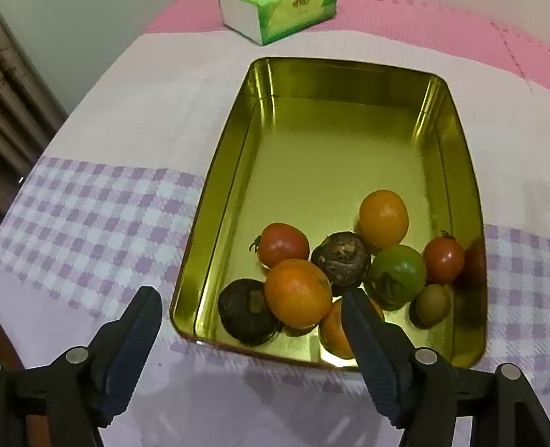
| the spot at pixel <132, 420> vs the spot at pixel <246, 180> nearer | The spot at pixel <132, 420> |
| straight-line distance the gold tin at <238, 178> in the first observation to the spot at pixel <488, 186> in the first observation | 21.8 cm |
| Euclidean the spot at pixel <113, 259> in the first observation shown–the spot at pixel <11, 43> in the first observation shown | 97.5 cm |
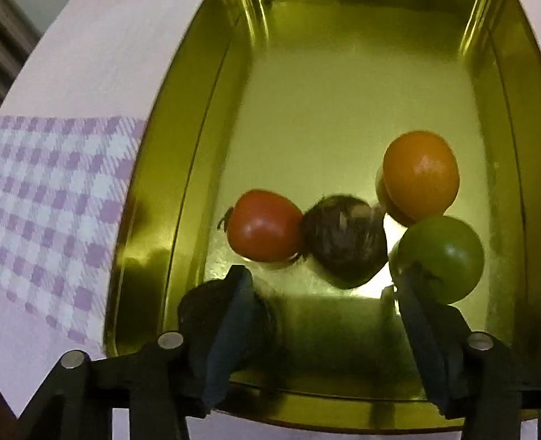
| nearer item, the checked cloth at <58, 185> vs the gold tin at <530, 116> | The gold tin |
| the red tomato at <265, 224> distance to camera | 14.0 cm |
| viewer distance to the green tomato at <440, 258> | 11.7 cm |
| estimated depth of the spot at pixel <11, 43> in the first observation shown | 60.9 cm |
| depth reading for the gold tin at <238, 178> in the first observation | 24.9 cm |
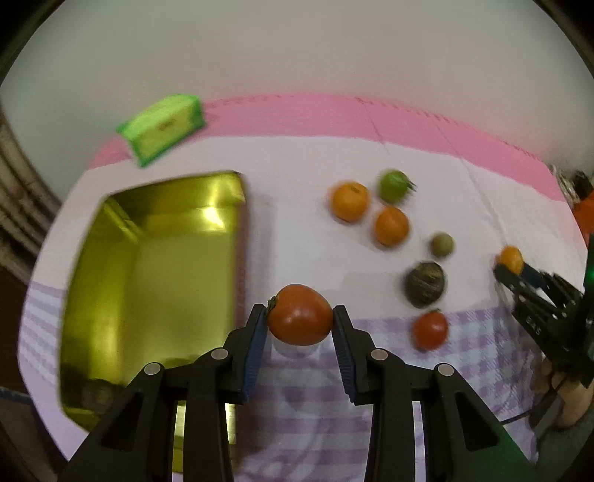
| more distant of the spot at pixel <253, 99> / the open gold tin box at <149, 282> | The spot at pixel <253, 99> |
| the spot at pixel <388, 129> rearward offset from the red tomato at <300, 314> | 20.7 cm |
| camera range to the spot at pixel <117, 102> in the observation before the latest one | 21.1 cm |
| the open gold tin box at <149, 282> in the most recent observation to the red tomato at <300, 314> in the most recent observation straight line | 16.5 cm |
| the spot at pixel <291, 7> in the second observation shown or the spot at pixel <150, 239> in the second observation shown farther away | The spot at pixel <291, 7> in the second observation shown |
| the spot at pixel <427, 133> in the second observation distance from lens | 13.5 cm |
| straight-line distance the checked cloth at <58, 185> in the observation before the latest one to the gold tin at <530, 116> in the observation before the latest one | 28.5 cm |
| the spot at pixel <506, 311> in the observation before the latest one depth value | 13.2 cm |
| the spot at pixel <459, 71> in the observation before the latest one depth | 16.9 cm |
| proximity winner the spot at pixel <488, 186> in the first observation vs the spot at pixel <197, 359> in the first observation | The spot at pixel <197, 359> in the first observation |
